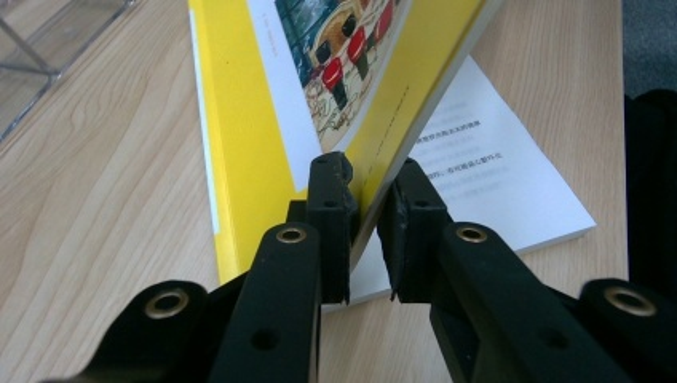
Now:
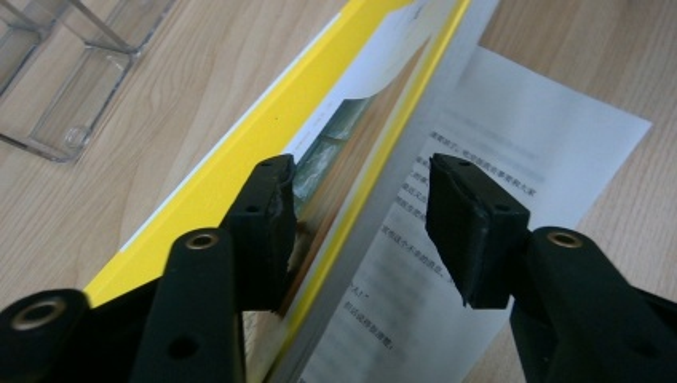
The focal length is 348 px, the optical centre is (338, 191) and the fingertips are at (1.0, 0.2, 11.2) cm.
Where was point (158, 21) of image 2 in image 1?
[84, 48]
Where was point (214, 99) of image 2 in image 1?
[148, 117]
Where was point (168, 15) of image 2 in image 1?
[96, 43]
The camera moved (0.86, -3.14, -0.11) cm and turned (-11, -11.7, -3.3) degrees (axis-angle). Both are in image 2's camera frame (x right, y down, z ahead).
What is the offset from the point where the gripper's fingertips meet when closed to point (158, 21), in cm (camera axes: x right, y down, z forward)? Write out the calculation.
Same point in image 1: (84, 48)
Lens distortion: small
With the camera's turn undone = (84, 48) rotated by (11, 11.7, 3.3) degrees = (171, -27)
Disparity in y = -27 - 21 = -48 px
Pixels from centre = -27 - 191 = -218 px
Depth = (focal length × move down - pixels from centre × move ahead) / disparity = (348 × (-3.14) - (-218) × (-0.11)) / (-48) = (-1092.72 - 23.98) / (-48) = -1116.7 / (-48) = 23.3 cm
Right of the camera ≈ -12.2 cm
Down from the camera ≈ -11.6 cm
Offset = (right, down, depth) - fingertips = (-12.2, -11.6, 23.3) - (1.0, 0.2, 11.2) = (-13.2, -11.8, 12.1) cm
Between the fingers? no
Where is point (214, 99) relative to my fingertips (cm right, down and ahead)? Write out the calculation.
Same point in image 1: (148, 117)
Lens distortion: small
With the camera's turn undone = (148, 117) rotated by (11, 11.7, 3.3) degrees = (230, 44)
Disparity in y = 44 - 99 = -55 px
Pixels from centre = 44 - 191 = -147 px
Depth = (focal length × move down - pixels from centre × move ahead) / disparity = (348 × (-3.14) - (-147) × (-0.11)) / (-55) = (-1092.72 - 16.17) / (-55) = -1108.89 / (-55) = 20.2 cm
Right of the camera = (x - centre x) × depth / focal length = (214 - 338) × 20.2 / 348 = -7.2 cm
Down from the camera = (y - centre y) × depth / focal length = (99 - 191) × 20.2 / 348 = -5.3 cm
Offset = (right, down, depth) - fingertips = (-7.2, -5.3, 20.2) - (1.0, 0.2, 11.2) = (-8.2, -5.5, 9.0) cm
Between the fingers? no
